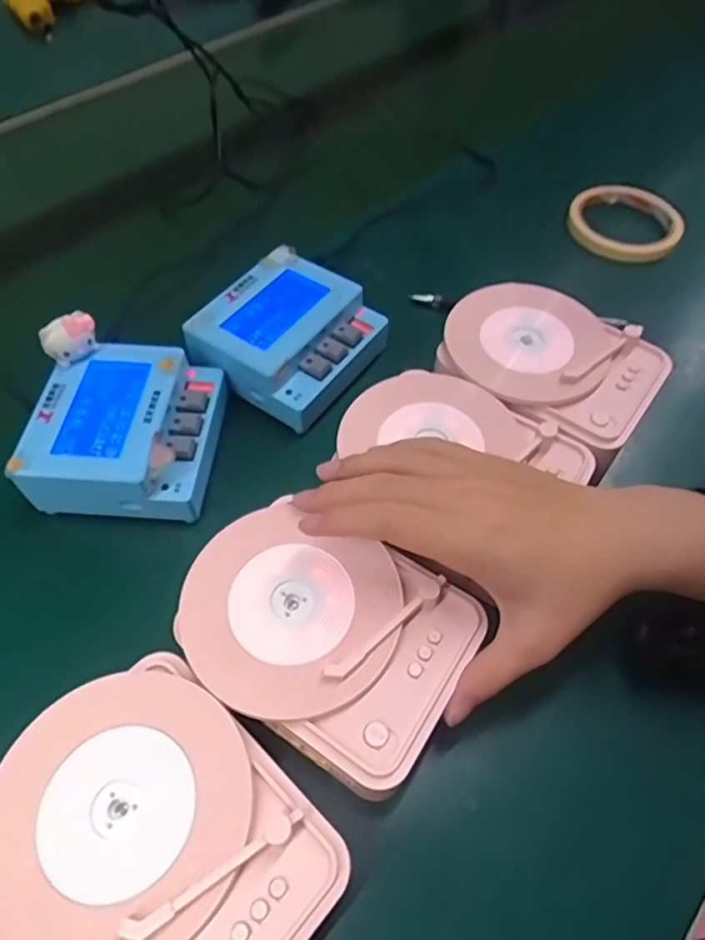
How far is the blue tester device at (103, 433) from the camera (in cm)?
36.1
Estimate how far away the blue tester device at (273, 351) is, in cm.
39.8
